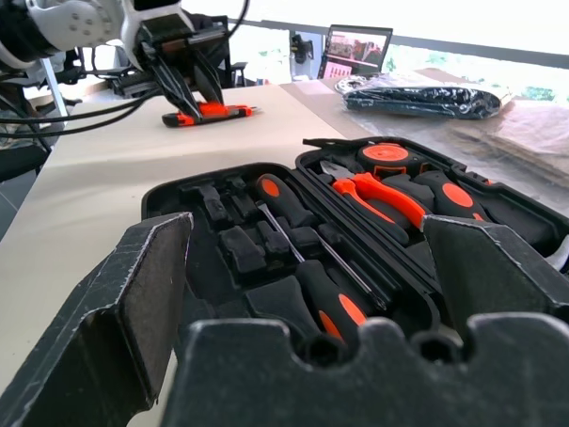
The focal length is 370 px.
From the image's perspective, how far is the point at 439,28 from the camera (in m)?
1.08

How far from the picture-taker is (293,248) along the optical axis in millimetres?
270

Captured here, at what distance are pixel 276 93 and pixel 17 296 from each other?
0.58m

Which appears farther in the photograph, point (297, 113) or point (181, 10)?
point (297, 113)

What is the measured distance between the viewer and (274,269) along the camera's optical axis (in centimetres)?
26.0

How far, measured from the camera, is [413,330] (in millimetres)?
211

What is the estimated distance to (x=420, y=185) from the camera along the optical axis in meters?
0.34

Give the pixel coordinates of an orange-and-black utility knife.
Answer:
[211,112]

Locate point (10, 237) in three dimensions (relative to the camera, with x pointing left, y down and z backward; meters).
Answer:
(0.246, 0.022, -0.331)

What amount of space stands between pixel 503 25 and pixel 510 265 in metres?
1.10

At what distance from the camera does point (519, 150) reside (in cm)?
41.1

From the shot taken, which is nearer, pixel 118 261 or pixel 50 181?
pixel 118 261

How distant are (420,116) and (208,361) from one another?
58.8 centimetres

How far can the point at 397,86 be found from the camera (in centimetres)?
58.8

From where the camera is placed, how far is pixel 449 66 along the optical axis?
3.603ft

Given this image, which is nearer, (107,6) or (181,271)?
(181,271)

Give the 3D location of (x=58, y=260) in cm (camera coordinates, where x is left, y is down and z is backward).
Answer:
(18.6, 3.8, -30.4)

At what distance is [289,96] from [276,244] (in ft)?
1.67
